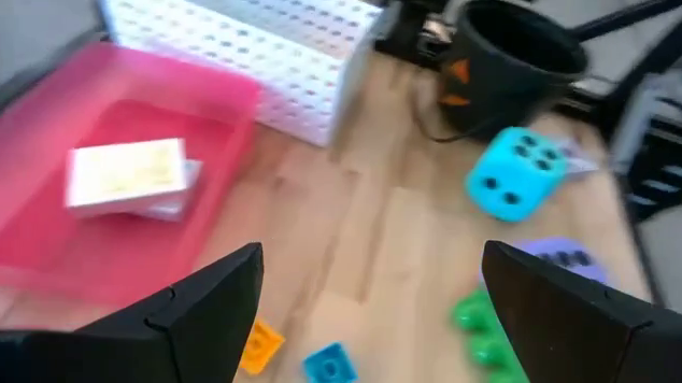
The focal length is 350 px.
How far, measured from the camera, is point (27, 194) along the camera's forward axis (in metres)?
0.325

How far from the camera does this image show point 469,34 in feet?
1.340

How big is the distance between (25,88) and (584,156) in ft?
2.375

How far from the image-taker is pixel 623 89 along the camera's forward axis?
0.545m

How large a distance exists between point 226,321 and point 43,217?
0.340 meters

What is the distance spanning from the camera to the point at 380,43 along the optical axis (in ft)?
1.936

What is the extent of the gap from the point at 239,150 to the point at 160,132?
109 millimetres

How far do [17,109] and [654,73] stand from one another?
31.19 inches

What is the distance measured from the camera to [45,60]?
42.7 centimetres

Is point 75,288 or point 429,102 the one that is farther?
point 429,102

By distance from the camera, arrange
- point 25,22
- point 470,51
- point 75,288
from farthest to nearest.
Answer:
1. point 25,22
2. point 470,51
3. point 75,288

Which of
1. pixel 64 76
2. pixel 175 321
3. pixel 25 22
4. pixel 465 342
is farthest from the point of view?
pixel 25 22

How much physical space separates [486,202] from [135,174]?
37.5cm

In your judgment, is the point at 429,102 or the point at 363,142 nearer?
the point at 363,142

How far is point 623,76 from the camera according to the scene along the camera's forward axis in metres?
0.541

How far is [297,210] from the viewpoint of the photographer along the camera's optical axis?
0.374 metres

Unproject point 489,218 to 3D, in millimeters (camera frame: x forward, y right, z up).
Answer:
(420, 181, -33)

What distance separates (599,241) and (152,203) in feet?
1.683

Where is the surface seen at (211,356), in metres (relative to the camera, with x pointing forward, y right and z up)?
(0.073, -0.027, -0.035)

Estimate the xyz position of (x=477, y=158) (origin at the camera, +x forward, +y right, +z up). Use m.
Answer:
(0.480, 0.188, 0.045)

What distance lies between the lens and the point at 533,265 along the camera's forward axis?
0.282ft

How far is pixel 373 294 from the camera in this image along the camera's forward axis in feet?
1.094
